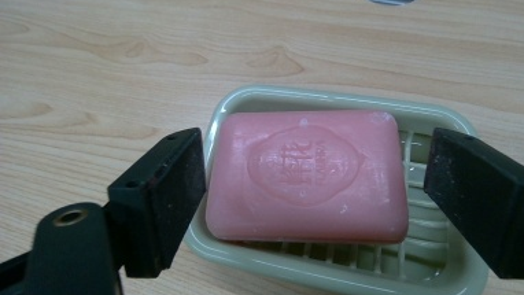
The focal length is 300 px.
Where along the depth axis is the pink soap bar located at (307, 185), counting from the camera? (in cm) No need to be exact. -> 11
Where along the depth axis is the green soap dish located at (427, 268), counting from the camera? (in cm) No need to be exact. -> 12
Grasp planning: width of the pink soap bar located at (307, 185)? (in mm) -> 52
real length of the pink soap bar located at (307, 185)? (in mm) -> 76
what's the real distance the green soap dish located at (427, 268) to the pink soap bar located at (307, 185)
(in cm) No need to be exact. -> 6
